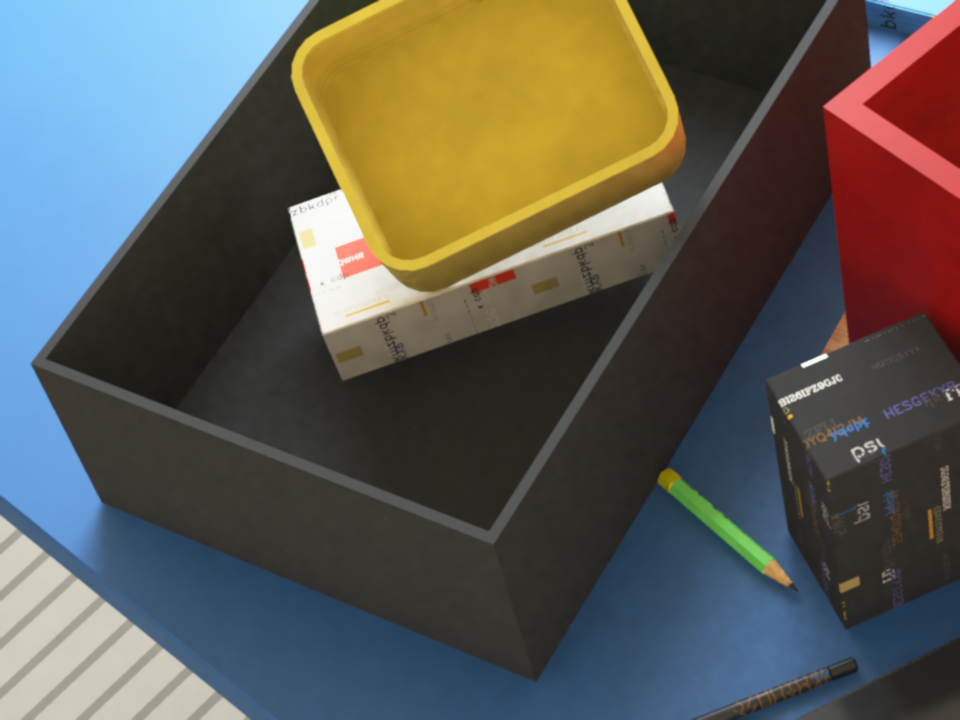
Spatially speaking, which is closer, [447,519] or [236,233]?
[447,519]

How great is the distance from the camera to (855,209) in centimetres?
119.6

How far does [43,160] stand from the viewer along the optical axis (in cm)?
153.2

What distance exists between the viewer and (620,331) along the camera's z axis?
1231 mm

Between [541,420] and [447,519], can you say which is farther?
[541,420]

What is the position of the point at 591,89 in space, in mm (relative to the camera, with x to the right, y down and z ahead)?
(55, -133, 1317)

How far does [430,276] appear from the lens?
1.281 metres

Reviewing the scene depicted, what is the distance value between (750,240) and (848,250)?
0.109 meters

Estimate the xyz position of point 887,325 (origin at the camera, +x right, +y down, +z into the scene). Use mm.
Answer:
(190, -16, 1245)

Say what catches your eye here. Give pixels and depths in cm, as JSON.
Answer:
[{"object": "pencil", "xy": [723, 527], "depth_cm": 128.9}]

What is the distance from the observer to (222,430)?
4.059ft

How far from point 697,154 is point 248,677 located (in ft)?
1.250

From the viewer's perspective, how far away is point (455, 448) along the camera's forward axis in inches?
53.29

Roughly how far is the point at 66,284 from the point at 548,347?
0.280m

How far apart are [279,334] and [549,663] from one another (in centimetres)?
25.8

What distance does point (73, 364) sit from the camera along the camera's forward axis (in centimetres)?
130.5

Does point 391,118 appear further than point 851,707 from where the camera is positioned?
Yes

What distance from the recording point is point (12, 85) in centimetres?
157.4
